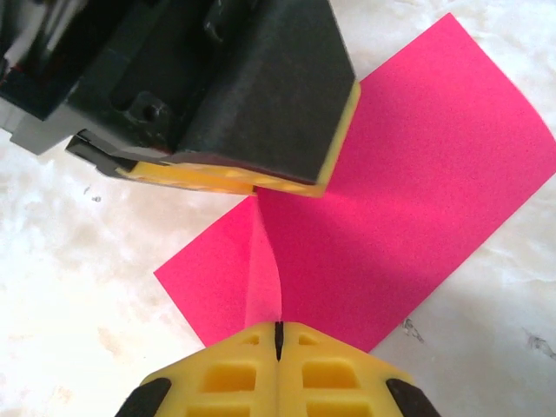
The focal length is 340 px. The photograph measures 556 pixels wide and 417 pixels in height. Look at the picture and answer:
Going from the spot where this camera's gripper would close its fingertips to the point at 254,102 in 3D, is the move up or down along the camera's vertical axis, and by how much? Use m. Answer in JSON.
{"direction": "up", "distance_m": 0.058}

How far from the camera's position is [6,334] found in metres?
0.175

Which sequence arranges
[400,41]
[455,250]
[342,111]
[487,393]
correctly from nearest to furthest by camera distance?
[342,111], [487,393], [455,250], [400,41]

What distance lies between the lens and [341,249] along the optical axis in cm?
16.7

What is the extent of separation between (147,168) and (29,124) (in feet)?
0.112

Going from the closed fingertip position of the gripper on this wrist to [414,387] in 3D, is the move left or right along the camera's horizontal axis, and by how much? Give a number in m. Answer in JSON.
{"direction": "right", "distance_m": 0.024}

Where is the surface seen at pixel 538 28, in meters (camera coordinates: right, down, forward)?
(0.152, -0.108, 0.198)

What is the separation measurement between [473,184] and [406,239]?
0.149 feet

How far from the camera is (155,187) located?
0.195 m

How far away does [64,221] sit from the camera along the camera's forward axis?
194 millimetres

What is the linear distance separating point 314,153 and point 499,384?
0.427 ft

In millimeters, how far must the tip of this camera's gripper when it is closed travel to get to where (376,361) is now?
31

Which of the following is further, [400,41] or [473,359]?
[400,41]

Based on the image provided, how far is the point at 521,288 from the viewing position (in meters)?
0.151

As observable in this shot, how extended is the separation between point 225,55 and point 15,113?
0.045m

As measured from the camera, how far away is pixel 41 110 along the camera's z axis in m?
0.066

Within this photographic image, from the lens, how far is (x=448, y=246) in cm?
16.1

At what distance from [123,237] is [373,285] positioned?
133 millimetres

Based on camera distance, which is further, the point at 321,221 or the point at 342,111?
the point at 321,221

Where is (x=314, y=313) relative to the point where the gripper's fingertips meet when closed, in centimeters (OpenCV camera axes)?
(1.6, 1.1, 6.5)

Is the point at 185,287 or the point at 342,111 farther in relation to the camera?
the point at 185,287

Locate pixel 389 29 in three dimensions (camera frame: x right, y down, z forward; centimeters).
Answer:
(7.0, -11.4, 21.2)

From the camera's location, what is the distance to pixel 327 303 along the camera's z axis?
0.159 metres

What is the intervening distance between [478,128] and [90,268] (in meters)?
0.220

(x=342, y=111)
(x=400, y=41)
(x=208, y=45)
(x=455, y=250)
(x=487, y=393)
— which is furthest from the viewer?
(x=400, y=41)

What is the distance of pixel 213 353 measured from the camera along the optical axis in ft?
0.241

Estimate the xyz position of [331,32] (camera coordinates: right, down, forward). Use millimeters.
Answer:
(14, -46, 87)
